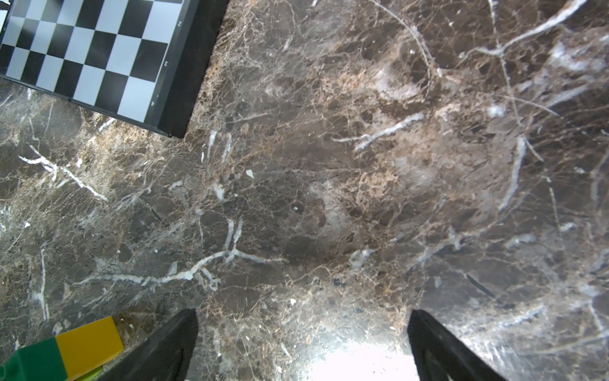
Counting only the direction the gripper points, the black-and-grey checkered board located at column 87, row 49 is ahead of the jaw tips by 17.4 centimetres.
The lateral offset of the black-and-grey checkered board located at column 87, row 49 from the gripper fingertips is 20.4 centimetres to the left.
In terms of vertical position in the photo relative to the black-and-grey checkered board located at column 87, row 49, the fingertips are further down.
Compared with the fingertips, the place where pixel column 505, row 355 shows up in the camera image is lower.
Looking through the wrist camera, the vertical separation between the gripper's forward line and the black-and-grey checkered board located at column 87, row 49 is 11.2 centimetres up.
